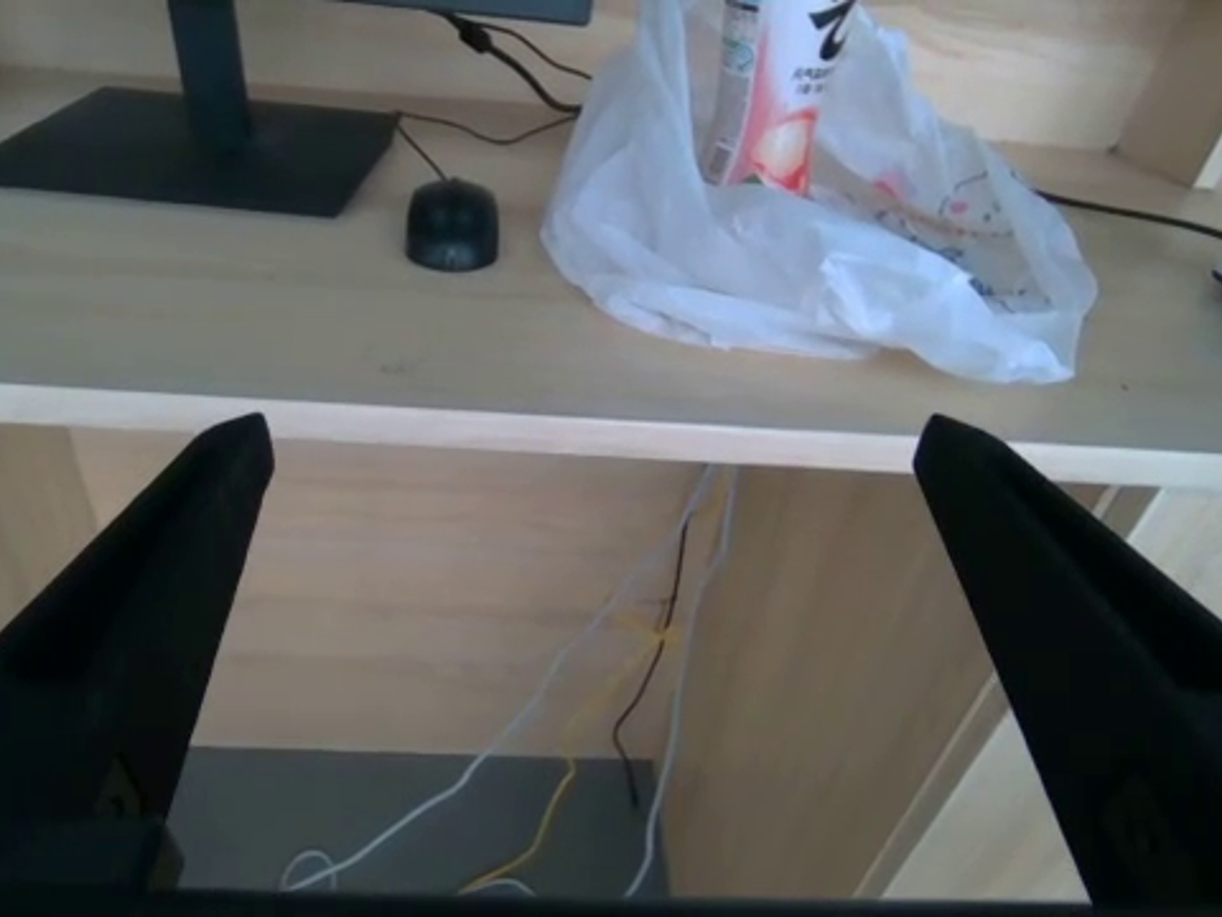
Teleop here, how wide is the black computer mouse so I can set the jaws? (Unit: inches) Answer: 1.9
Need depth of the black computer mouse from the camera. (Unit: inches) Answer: 17.8
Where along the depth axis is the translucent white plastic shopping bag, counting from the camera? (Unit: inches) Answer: 13.5
